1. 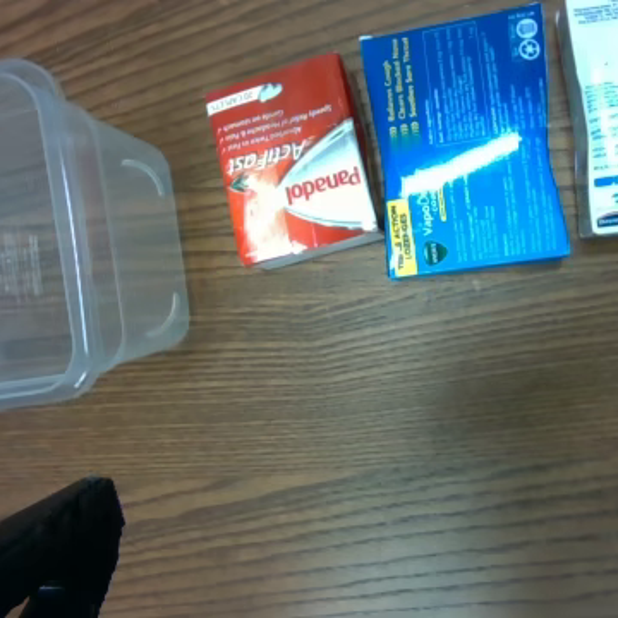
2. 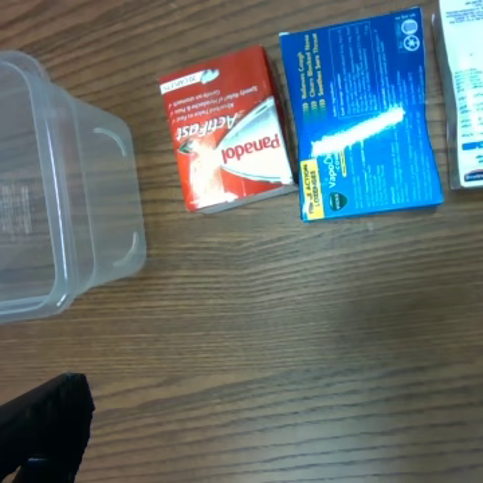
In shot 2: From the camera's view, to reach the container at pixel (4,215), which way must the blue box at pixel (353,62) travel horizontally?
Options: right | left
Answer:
left
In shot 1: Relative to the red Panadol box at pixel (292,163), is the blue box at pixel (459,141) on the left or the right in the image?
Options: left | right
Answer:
right
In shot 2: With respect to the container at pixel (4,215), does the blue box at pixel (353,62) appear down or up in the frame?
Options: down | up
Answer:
up
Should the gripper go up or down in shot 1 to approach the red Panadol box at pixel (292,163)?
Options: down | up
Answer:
up
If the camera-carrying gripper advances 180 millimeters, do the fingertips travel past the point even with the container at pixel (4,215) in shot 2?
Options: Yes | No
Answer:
No
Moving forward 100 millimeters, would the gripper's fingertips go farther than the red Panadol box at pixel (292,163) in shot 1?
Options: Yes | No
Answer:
No
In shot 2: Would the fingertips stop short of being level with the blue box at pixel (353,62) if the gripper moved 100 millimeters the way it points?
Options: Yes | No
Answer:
Yes
